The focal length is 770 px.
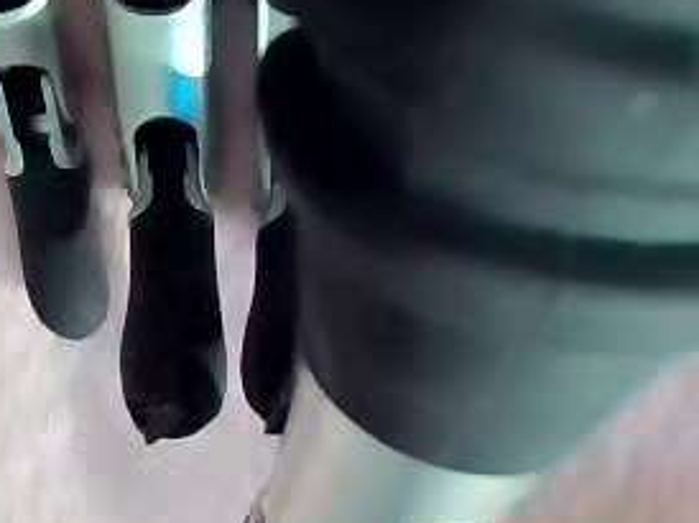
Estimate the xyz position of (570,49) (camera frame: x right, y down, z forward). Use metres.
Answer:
(0.014, -0.014, 0.052)

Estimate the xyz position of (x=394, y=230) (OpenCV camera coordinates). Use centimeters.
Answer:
(0.3, -0.2, 5.6)

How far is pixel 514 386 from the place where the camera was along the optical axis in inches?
2.51

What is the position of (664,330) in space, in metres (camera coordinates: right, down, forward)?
(0.026, 0.006, 0.066)

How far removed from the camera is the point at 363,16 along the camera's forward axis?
0.173 feet

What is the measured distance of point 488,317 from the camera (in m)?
0.06

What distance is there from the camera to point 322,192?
62 mm

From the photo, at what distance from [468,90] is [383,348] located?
22mm

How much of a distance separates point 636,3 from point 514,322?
24mm

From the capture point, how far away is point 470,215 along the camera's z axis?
5.5 cm

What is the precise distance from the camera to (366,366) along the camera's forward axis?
0.219 ft

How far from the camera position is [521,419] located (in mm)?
67

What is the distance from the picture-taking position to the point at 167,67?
10.7 centimetres

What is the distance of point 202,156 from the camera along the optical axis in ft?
0.40
